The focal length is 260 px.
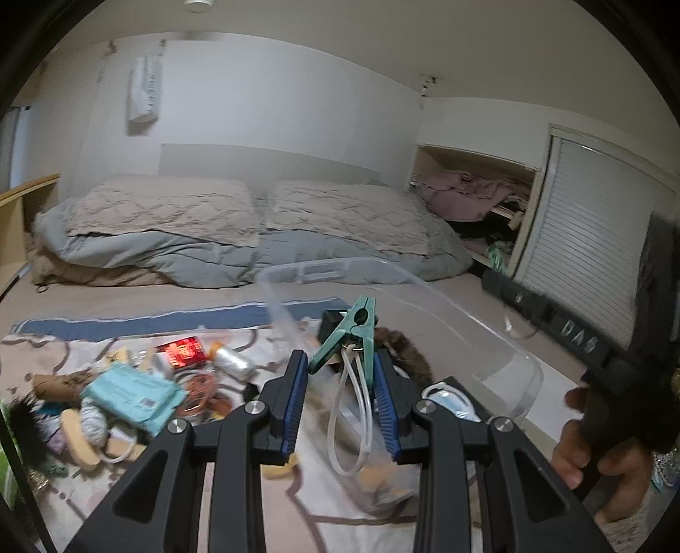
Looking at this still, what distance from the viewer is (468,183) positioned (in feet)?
4.087

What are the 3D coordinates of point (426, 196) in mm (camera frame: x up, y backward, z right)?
(560, -1401, 519)

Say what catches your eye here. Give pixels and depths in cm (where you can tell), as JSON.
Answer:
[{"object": "clear plastic bin", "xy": [501, 340]}, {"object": "face mask", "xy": [446, 397], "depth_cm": 32.0}, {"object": "bed", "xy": [255, 238], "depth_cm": 78.3}]

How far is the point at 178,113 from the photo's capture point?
765 mm

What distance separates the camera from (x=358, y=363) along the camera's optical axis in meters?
0.123

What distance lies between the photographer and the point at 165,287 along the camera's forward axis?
2.112ft

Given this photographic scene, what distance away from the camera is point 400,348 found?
1.250 ft

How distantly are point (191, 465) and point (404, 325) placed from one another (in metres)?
0.445

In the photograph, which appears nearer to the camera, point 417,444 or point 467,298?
point 417,444

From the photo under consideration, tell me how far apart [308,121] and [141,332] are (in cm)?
114.6

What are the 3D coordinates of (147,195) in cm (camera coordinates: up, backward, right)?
(31.6, -64.3, -62.2)

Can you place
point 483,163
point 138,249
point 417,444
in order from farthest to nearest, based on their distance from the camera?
point 483,163
point 138,249
point 417,444

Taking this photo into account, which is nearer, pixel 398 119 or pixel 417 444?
pixel 417 444

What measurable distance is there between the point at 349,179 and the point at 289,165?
349 millimetres

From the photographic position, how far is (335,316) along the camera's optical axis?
18.82 inches

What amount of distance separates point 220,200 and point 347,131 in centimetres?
82.3

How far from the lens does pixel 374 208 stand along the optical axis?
3.401ft

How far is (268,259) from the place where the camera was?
2.565 feet
